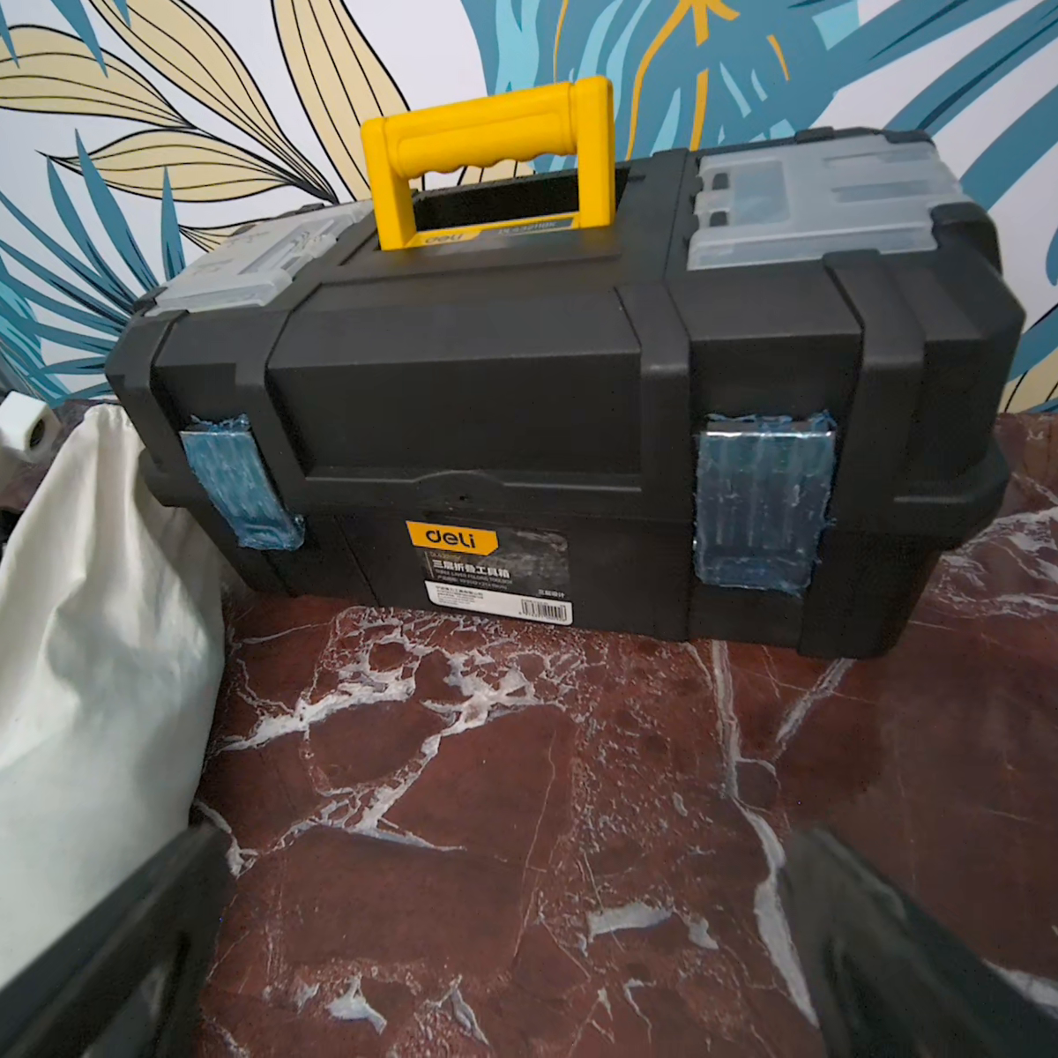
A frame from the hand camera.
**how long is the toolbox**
15.3 inches.

